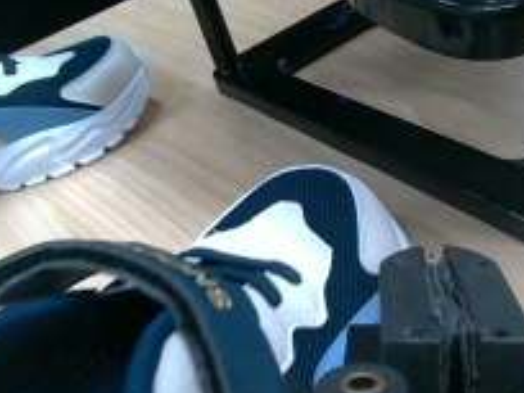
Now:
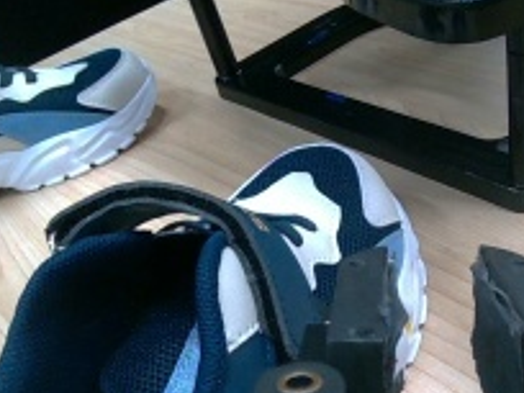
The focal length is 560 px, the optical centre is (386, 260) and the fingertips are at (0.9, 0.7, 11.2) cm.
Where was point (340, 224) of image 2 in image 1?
[329, 273]
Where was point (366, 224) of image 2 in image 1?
[361, 272]
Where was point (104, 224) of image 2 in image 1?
[31, 288]
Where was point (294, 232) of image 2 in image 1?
[271, 288]
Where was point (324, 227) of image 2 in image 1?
[310, 277]
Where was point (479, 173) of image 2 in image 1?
[497, 200]
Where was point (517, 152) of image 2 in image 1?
out of view
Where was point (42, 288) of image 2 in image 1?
out of view
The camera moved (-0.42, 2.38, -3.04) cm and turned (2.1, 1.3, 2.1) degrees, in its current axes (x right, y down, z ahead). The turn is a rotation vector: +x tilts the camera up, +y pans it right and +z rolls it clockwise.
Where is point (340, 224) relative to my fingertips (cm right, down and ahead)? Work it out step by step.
In image 1: (329, 273)
Lens distortion: small
Corrected for the turn = (329, 273) rotated by (-2.1, -1.3, -2.1) degrees = (317, 296)
Disparity in y = 296 - 224 = 72 px
Pixels from centre = 296 - 260 = 36 px
Depth = (focal length · move down - pixels from centre · move ahead) / disparity = (560 · 2.38 - 36 · (-3.04)) / 72 = (1332.8 - (-109.44)) / 72 = 1442.24 / 72 = 20.0 cm
Right of the camera = (x - centre x) · depth / focal length = (340 - 386) · 20.0 / 560 = -1.6 cm
Down from the camera = (y - centre y) · depth / focal length = (224 - 260) · 20.0 / 560 = -1.3 cm
From the fingertips = (right, down, depth) - fingertips = (-1.6, -1.3, 20.0) - (0.9, 0.7, 11.2) = (-2.5, -2.0, 8.8) cm
Between the fingers? no
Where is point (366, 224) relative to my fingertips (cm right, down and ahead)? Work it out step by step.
In image 1: (361, 272)
Lens distortion: small
Corrected for the turn = (361, 272) rotated by (-2.1, -1.3, -2.1) degrees = (349, 294)
Disparity in y = 294 - 224 = 70 px
Pixels from centre = 294 - 260 = 34 px
Depth = (focal length · move down - pixels from centre · move ahead) / disparity = (560 · 2.38 - 34 · (-3.04)) / 70 = (1332.8 - (-103.36)) / 70 = 1436.16 / 70 = 20.5 cm
Right of the camera = (x - centre x) · depth / focal length = (366 - 386) · 20.5 / 560 = -0.7 cm
Down from the camera = (y - centre y) · depth / focal length = (224 - 260) · 20.5 / 560 = -1.3 cm
From the fingertips = (right, down, depth) - fingertips = (-0.7, -1.3, 20.5) - (0.9, 0.7, 11.2) = (-1.6, -2.0, 9.3) cm
Between the fingers? no
